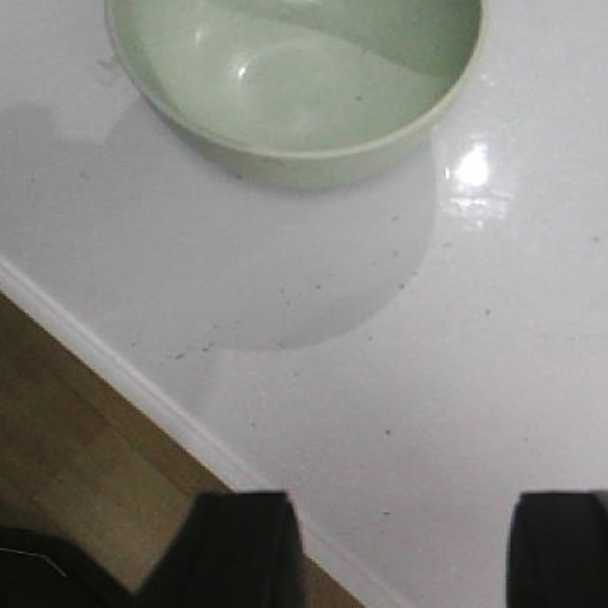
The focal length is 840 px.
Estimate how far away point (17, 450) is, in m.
1.087
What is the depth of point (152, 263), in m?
0.325
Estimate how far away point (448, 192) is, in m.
0.346
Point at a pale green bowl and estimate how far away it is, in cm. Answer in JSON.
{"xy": [309, 58], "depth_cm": 35.6}
